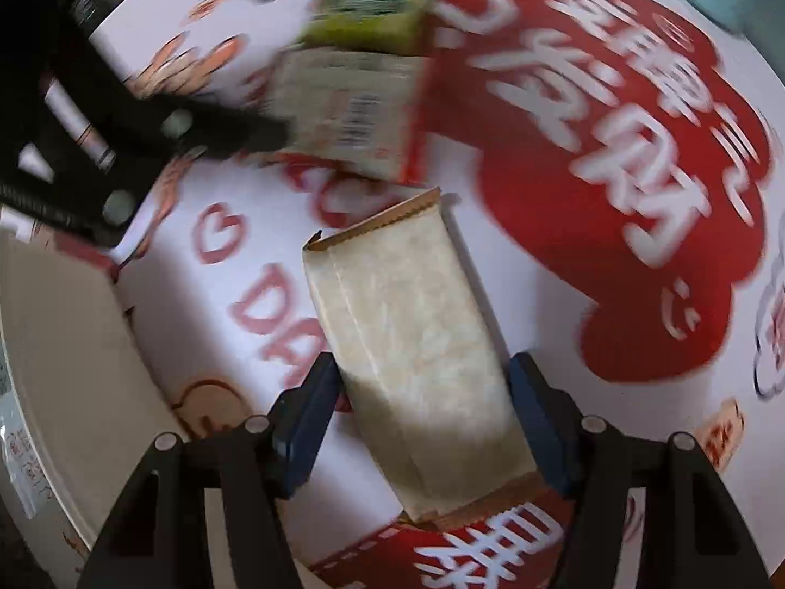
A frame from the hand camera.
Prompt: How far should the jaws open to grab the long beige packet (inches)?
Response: 2.2 inches

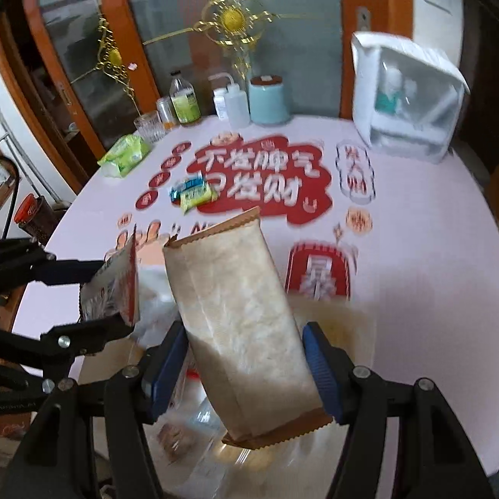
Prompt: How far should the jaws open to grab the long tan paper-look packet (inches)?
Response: 2.1 inches

